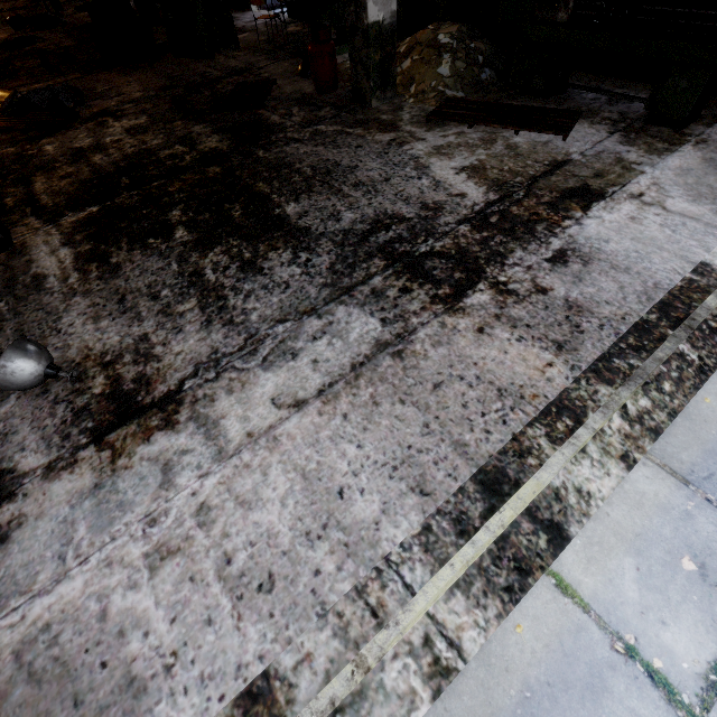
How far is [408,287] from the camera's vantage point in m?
3.23

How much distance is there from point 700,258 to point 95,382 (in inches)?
205

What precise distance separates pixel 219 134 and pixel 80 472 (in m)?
5.59

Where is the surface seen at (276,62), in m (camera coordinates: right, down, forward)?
(-1.89, -6.81, 8.23)

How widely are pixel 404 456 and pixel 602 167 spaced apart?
4.29 metres

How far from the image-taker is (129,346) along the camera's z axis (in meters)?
3.07

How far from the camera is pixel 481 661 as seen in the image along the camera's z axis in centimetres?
172

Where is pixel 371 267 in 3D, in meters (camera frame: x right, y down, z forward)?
(0.12, -0.88, 3.45)

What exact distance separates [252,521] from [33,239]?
462cm

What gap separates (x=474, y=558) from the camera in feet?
6.18

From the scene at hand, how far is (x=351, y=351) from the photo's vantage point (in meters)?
2.83

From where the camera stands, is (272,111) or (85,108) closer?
(272,111)

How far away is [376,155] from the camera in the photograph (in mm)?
4895

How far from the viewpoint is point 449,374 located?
2.62 meters

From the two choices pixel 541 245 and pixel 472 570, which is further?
pixel 541 245

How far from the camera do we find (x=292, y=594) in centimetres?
187

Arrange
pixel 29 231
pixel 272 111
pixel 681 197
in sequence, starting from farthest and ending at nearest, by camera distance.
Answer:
pixel 272 111 > pixel 29 231 > pixel 681 197

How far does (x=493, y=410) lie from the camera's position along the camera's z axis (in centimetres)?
241

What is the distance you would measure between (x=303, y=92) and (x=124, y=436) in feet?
23.1

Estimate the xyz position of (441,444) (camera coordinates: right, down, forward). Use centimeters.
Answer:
(54, 55, 230)

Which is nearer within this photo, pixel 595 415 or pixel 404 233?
pixel 595 415

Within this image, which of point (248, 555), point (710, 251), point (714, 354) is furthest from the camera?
point (710, 251)

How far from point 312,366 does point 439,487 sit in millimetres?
1270
